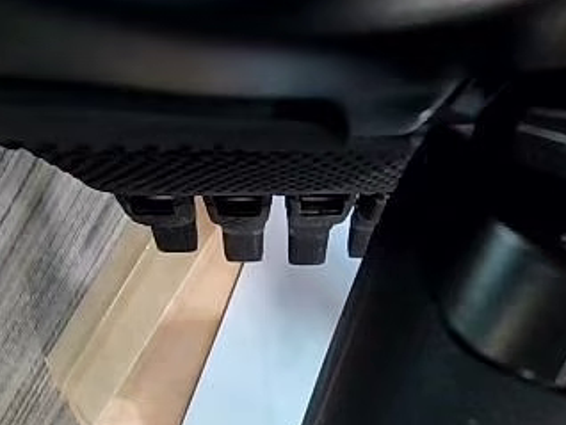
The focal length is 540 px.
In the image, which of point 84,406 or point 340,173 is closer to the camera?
point 340,173

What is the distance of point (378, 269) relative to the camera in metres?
0.06

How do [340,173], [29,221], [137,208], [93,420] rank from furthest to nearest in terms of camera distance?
[29,221] → [93,420] → [137,208] → [340,173]

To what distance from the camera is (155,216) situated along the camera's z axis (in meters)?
0.14

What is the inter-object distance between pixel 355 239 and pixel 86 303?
1.908ft

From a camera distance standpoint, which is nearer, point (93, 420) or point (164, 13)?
point (164, 13)

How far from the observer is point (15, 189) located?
0.61 metres

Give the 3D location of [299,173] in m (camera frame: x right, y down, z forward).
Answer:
(0.003, -0.006, 0.084)

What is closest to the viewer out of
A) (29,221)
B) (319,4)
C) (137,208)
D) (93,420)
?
(319,4)

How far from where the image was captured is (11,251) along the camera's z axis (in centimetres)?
62.4

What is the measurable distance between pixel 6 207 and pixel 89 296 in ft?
0.46

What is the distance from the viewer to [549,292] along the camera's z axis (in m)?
0.05

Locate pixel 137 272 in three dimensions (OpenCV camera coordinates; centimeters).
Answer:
(-16.6, 7.1, 61.5)

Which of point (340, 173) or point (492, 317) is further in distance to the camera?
point (340, 173)

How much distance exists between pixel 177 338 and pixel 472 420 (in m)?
0.53

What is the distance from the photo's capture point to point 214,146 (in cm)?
6.4

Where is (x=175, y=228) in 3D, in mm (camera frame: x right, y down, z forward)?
(-30, 5, 151)

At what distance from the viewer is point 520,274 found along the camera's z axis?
0.05 metres

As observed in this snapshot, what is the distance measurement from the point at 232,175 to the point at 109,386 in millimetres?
528

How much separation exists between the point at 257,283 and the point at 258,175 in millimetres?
437

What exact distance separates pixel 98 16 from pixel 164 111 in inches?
0.39

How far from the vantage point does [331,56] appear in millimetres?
49

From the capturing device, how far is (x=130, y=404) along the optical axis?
547mm
